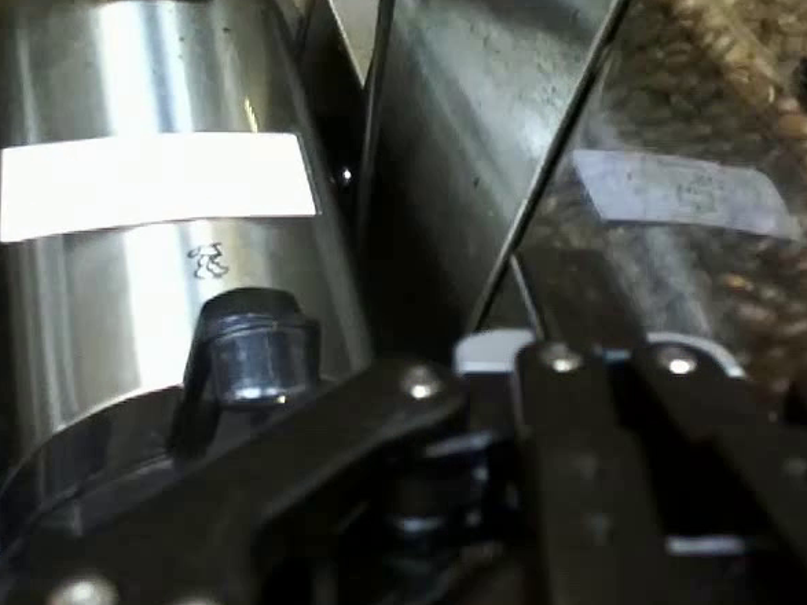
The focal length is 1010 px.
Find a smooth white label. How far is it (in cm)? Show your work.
Pixel: (103, 183)
Edge pixels: (0, 195), (306, 167)
Size in the image = √((306 − 0)² + (195 − 167)²) = 307 px
Actual size ≈ 10.4 cm
Distance from the camera = focal length × actual size ÷ size in the image = 1010 × 10.4 ÷ 307 = 34.2 cm
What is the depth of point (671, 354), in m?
0.132
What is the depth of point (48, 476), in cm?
29.0
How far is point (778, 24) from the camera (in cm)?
24.1
